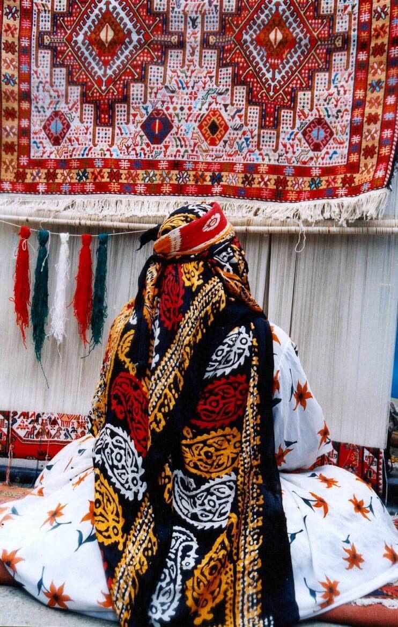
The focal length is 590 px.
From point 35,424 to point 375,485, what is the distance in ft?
6.02

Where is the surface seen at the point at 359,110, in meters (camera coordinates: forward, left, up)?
(2.82, -0.77, 0.97)

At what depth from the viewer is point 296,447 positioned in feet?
6.78

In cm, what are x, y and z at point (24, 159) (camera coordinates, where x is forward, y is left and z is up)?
(318, 94, 82)

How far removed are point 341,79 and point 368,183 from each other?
0.53 meters

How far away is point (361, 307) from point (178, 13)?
173 cm

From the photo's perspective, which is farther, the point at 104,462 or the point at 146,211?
the point at 146,211

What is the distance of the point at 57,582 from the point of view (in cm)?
179

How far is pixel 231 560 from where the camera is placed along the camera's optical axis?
1806mm

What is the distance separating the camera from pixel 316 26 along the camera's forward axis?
9.36 ft

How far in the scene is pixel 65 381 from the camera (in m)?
3.22

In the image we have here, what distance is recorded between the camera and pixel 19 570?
184 cm

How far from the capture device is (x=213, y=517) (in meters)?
1.85

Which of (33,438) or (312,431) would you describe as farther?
(33,438)

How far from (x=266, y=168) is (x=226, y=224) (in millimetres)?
1064

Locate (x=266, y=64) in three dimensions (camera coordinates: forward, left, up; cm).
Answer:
(292, -33, 123)

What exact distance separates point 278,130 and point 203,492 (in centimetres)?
187

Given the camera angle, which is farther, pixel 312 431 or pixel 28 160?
pixel 28 160

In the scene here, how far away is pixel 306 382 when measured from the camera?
206 cm

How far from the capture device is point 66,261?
3.19 metres

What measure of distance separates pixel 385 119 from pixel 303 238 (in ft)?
2.21
